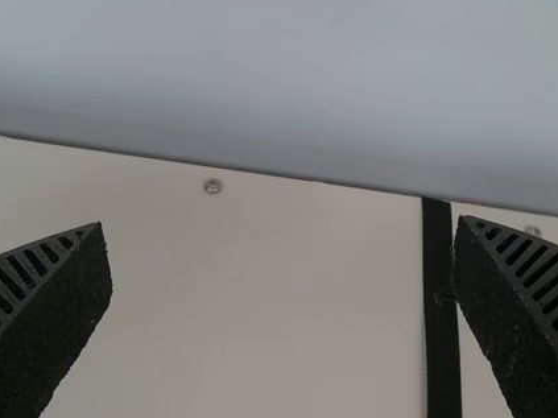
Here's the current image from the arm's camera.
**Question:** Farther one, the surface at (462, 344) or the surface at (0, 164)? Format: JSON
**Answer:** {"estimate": "surface at (0, 164)"}

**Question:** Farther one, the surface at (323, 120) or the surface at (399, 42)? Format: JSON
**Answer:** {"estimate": "surface at (323, 120)"}

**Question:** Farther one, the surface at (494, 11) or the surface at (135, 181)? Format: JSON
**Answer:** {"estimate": "surface at (135, 181)"}

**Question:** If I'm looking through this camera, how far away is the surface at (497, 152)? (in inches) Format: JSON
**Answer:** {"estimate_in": 16.3}

